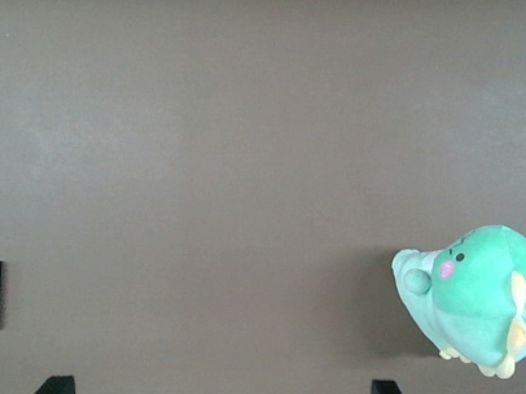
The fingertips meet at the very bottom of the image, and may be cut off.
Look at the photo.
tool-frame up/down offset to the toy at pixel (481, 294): 4.2 centimetres down
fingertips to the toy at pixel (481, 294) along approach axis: 25.3 centimetres
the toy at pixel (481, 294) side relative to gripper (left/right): right
